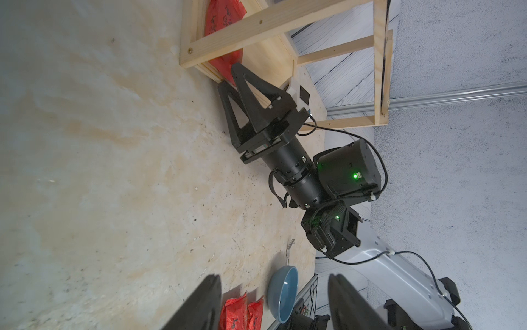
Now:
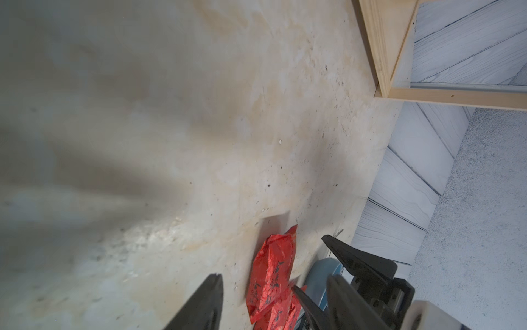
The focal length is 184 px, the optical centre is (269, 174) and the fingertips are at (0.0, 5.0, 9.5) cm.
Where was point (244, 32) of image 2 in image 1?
[147, 138]
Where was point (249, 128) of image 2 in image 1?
[166, 187]
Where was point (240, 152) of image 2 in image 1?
[162, 204]
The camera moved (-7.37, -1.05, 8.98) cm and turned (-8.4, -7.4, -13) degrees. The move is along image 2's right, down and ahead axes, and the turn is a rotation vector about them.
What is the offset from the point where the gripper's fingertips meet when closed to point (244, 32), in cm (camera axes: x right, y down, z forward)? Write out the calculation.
In image 1: (147, 138)
Lens distortion: small
Corrected for the turn = (147, 138) rotated by (8.4, 7.4, 13) degrees = (187, 89)
Parallax in x = 187 − 244 = -57 px
Pixels from centre = 187 − 269 = -82 px
Depth = (focal length × move right − pixels from centre × move ahead) / parallax = (184 × (-7.37) − (-82) × 8.98) / (-57) = (-1356.08 − (-736.36)) / (-57) = -619.72 / (-57) = 10.9 cm
Right of the camera ≈ -1.5 cm
Down from the camera ≈ -7.9 cm
Offset = (right, down, depth) − fingertips = (-1.5, -7.9, 10.9) − (0.0, 5.0, 9.5) = (-1.5, -12.9, 1.4) cm
Is that point where the fingertips would close? no
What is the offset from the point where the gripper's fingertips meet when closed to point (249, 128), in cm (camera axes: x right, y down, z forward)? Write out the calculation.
In image 1: (166, 187)
Lens distortion: small
Corrected for the turn = (166, 187) rotated by (8.4, 7.4, 13) degrees = (197, 140)
Parallax in x = 197 − 249 = -52 px
Pixels from centre = 197 − 269 = -72 px
Depth = (focal length × move right − pixels from centre × move ahead) / parallax = (184 × (-7.37) − (-72) × 8.98) / (-52) = (-1356.08 − (-646.56)) / (-52) = -709.52 / (-52) = 13.6 cm
Right of the camera ≈ -1.5 cm
Down from the camera ≈ -3.2 cm
Offset = (right, down, depth) − fingertips = (-1.5, -3.2, 13.6) − (0.0, 5.0, 9.5) = (-1.5, -8.2, 4.1) cm
Is that point where the fingertips would close? no
